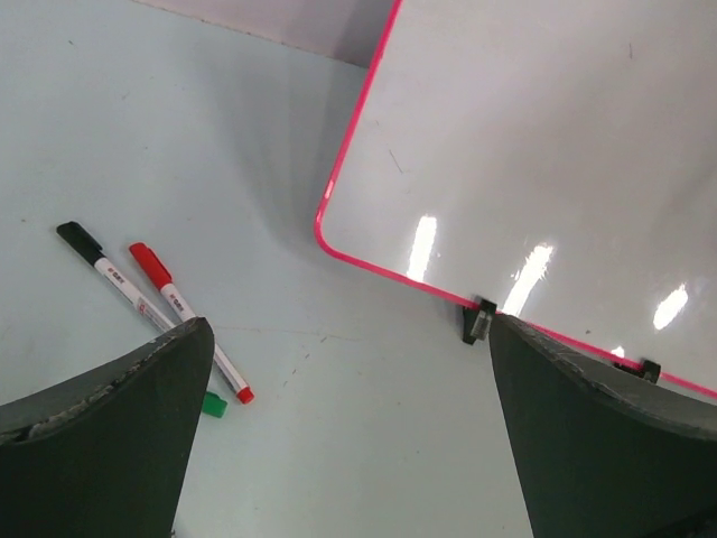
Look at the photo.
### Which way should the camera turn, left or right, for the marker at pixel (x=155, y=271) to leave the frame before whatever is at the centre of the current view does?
right

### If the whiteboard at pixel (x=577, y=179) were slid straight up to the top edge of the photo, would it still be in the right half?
yes

